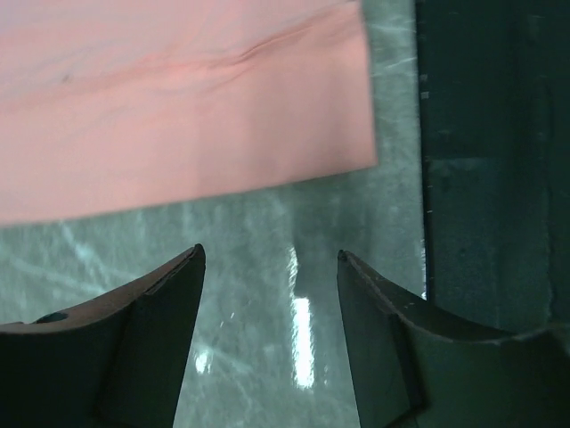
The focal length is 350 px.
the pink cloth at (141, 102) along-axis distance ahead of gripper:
0.16 m
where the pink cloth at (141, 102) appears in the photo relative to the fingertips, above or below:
above
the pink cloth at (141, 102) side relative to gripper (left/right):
left
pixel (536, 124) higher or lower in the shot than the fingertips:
higher
